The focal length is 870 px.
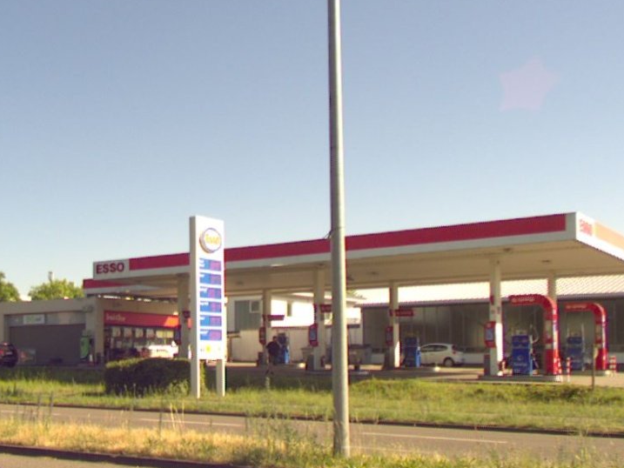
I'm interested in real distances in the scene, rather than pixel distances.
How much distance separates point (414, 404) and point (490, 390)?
3.99 m

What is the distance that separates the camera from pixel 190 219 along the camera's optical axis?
103 feet

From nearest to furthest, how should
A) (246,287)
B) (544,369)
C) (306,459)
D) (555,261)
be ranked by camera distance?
(306,459), (555,261), (544,369), (246,287)

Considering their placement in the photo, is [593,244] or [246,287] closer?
[593,244]

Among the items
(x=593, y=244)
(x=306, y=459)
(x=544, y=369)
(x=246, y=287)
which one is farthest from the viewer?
(x=246, y=287)

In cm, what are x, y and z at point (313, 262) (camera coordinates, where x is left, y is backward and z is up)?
(0, -3866, -121)

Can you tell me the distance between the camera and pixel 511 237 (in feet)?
115

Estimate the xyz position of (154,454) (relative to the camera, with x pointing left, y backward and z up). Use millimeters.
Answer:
(1896, -10444, -2637)

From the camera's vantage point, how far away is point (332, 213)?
33.4ft

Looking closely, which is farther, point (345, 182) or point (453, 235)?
point (453, 235)

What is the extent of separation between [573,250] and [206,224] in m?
14.8

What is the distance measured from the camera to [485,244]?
35.4 metres

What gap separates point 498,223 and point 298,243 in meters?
8.37

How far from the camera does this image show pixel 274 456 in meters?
10.1

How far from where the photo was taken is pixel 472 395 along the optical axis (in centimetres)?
3138

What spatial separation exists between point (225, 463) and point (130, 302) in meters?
47.0

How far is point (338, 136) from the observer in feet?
34.1

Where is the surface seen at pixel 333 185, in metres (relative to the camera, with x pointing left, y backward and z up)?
(-0.21, -10.28, 0.52)

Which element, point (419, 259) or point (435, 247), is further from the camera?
point (419, 259)

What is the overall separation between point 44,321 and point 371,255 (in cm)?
2692

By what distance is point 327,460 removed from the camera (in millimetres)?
9676

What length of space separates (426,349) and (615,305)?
1066 centimetres

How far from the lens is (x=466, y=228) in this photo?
35.8 meters
